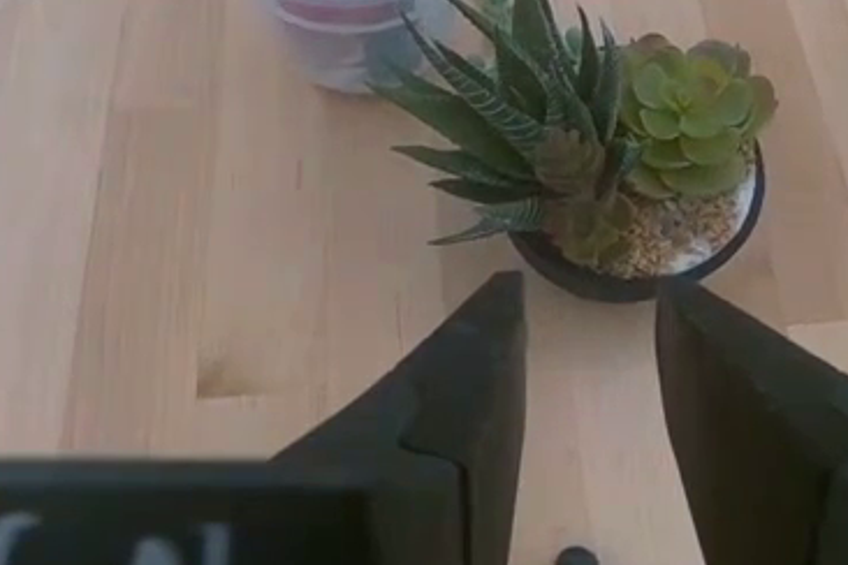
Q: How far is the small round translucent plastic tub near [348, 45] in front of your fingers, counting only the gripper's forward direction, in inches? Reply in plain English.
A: In the pointing direction, the distance still to close between the jaws and the small round translucent plastic tub near [348, 45] is 8.4 in.
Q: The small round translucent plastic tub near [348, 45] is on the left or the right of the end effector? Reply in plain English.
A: In the photo, the small round translucent plastic tub near [348, 45] is found to the left of the gripper.
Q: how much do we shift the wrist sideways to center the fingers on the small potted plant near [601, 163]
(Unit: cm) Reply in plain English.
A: Measured left/right from the fingertips, the small potted plant near [601, 163] sits 1.3 cm right.
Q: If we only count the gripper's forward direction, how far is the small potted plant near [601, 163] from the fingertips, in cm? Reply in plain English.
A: Along where the gripper points, the separation between its tips and the small potted plant near [601, 163] is 12.5 cm.
